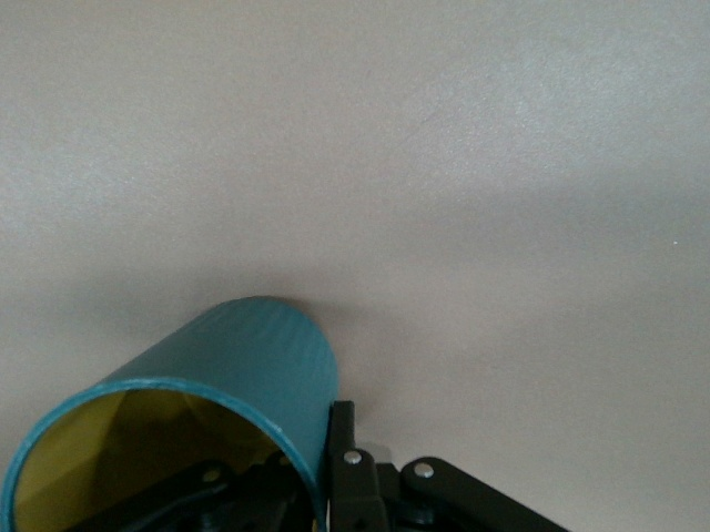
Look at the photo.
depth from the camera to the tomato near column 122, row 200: not found
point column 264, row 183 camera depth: 18.3 centimeters
